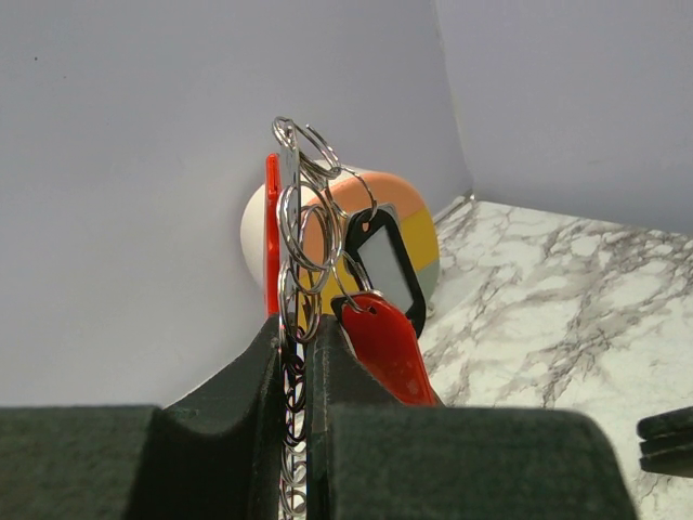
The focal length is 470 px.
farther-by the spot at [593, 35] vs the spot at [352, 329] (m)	0.545
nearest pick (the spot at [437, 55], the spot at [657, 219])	spot at [657, 219]
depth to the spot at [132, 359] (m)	0.652
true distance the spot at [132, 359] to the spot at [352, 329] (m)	0.620
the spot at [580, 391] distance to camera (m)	0.517
